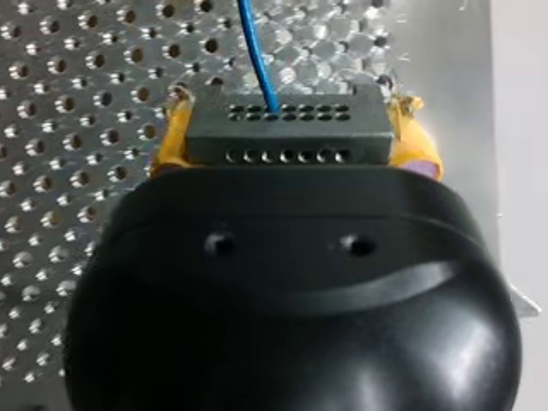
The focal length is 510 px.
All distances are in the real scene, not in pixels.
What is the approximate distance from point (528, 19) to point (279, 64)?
14.0 centimetres

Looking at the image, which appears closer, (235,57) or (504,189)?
(235,57)

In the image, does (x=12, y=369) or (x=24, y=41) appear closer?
(x=24, y=41)

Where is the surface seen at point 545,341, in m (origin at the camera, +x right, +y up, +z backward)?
(0.169, -0.085, -0.320)

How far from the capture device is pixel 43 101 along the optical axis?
0.280m

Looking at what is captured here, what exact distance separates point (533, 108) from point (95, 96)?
24.7cm

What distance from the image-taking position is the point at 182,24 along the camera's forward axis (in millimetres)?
279

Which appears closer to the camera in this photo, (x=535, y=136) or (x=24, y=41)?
(x=24, y=41)

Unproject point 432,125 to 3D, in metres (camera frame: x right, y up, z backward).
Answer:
(0.090, 0.045, -0.294)

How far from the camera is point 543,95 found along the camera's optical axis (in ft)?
0.969

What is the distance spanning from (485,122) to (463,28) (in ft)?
0.177

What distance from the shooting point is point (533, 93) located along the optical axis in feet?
0.968

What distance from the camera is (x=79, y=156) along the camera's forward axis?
0.286 meters

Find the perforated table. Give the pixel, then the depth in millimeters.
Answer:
(12, 129), 285 millimeters

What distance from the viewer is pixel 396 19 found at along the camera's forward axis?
285 millimetres

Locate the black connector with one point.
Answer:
(285, 129)

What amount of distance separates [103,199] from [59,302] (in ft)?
0.218

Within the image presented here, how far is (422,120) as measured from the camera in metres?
0.293

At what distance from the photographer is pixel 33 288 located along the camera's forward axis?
297mm
